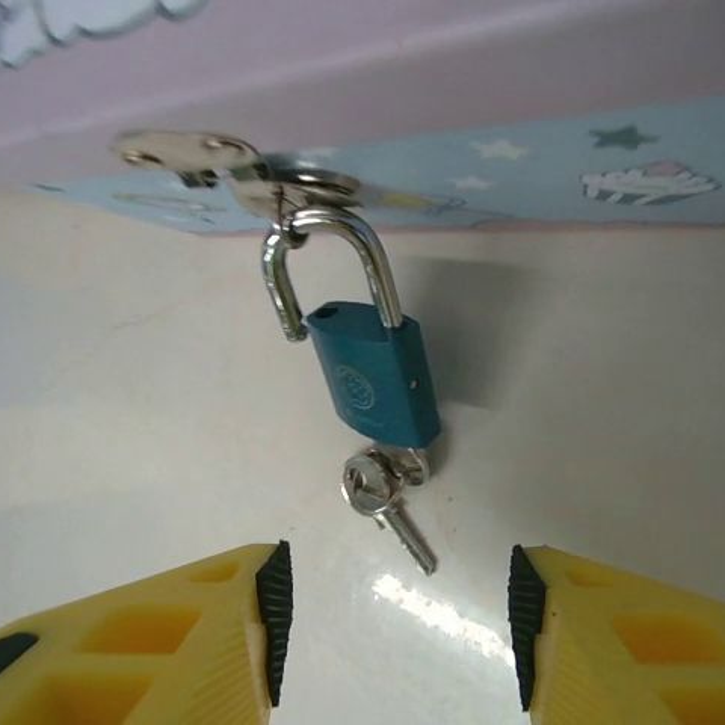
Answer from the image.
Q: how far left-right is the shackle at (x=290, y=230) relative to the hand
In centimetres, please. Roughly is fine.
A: left by 2 cm
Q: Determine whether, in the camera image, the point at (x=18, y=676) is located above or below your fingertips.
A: below
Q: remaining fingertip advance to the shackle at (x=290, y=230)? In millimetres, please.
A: 25 mm
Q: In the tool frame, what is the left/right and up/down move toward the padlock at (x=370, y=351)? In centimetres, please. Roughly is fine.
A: left by 1 cm, then up by 3 cm
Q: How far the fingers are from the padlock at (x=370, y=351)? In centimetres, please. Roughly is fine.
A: 4 cm
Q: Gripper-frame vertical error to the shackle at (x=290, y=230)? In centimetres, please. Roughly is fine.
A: up by 5 cm
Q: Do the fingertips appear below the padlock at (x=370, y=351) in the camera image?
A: yes
